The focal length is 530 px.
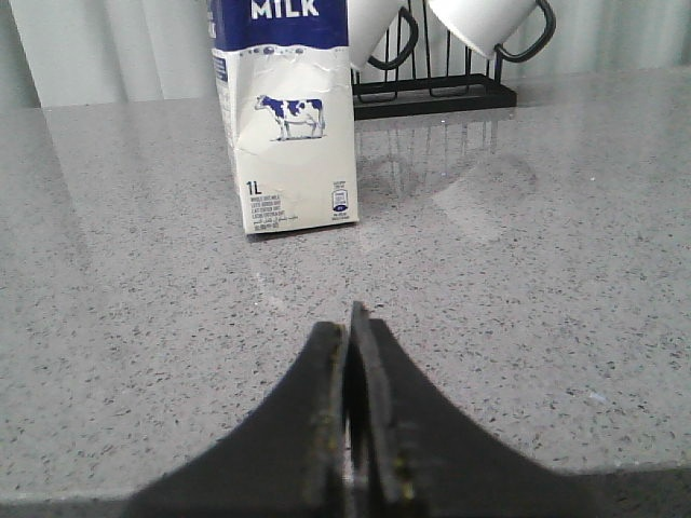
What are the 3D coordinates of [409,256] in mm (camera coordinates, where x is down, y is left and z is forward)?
(12, -37, 305)

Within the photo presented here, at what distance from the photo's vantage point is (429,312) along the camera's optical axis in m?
0.25

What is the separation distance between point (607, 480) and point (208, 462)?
0.509 ft

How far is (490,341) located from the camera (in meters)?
0.23

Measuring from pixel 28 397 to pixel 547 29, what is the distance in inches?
20.61

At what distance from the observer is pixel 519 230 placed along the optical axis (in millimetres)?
324

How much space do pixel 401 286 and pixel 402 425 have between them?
0.20 meters

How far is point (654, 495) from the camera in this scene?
171 mm

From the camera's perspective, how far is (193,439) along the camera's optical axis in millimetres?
194

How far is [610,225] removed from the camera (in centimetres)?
32.3

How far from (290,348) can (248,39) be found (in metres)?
0.17

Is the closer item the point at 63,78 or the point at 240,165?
the point at 240,165

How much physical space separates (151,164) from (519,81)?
485 mm

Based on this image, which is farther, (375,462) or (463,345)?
(463,345)

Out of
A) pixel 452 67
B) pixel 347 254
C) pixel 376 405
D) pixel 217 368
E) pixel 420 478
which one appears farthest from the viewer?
pixel 452 67

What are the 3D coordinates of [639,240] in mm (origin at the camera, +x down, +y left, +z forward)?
(3, -166, 303)

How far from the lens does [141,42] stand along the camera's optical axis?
0.73m

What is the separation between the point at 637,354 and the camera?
21.9cm

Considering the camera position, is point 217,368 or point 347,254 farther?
point 347,254

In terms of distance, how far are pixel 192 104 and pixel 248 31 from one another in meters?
0.47

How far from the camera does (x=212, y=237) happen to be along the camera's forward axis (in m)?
0.34

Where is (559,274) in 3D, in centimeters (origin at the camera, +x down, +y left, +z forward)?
(2.1, -11.1, 27.6)

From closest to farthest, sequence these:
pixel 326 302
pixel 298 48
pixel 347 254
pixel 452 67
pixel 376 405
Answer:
1. pixel 376 405
2. pixel 326 302
3. pixel 298 48
4. pixel 347 254
5. pixel 452 67
